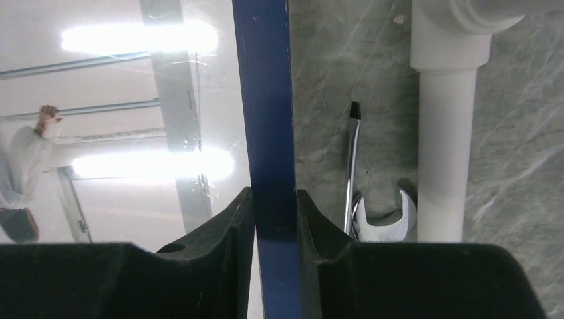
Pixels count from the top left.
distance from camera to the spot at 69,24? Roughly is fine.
~14 cm

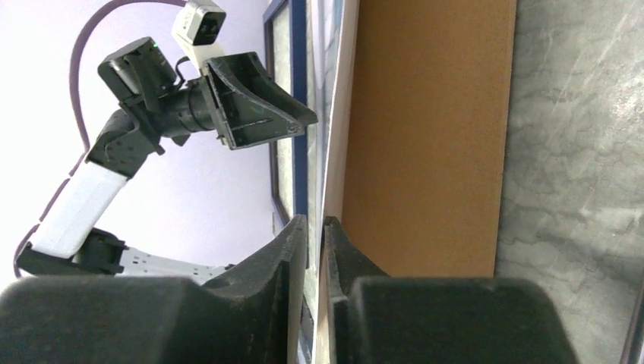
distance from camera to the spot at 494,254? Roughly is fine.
~14 cm

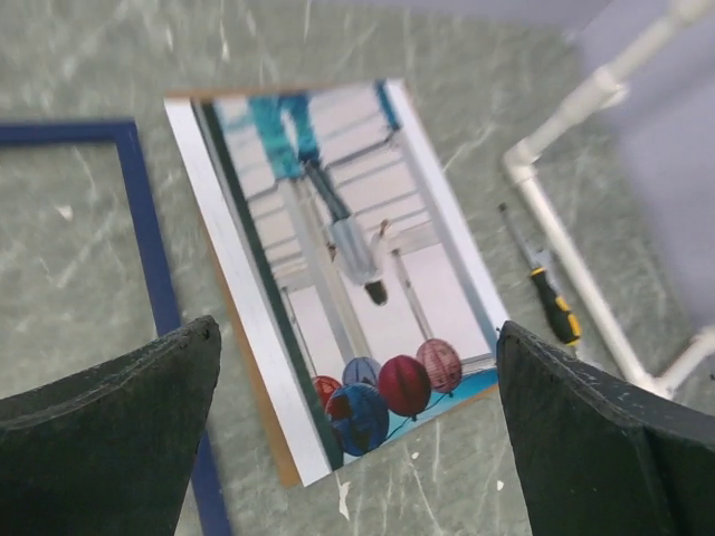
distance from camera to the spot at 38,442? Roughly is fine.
~7 cm

